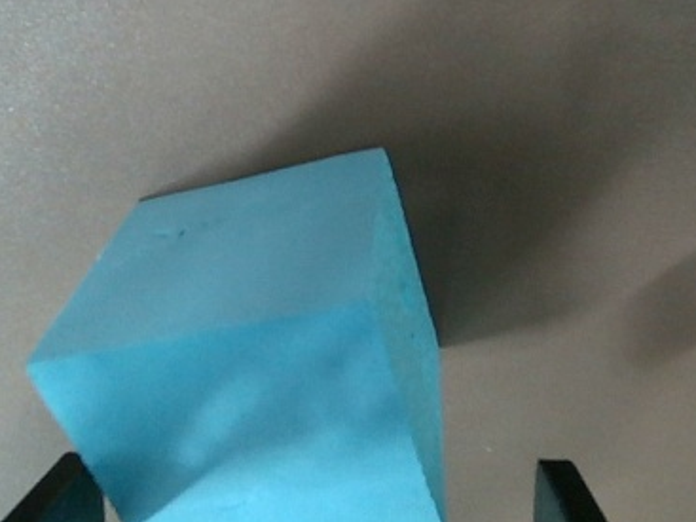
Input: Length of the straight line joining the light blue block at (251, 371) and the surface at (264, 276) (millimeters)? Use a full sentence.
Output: The actual distance between the light blue block at (251, 371) and the surface at (264, 276) is close to 17 mm.
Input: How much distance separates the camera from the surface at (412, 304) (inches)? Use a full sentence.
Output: The distance from the camera to the surface at (412, 304) is 6.1 in.
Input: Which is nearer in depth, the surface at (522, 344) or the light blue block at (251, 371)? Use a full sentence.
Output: The surface at (522, 344) and the light blue block at (251, 371) differ in depth, and the closer of them is the light blue block at (251, 371).
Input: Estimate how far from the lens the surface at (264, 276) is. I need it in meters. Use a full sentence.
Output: The camera sees the surface at (264, 276) at a depth of 0.128 m.
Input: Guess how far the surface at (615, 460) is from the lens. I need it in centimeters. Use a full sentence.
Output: From where the picture was taken, the surface at (615, 460) is about 20.7 cm away.
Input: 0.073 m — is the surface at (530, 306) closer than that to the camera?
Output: no
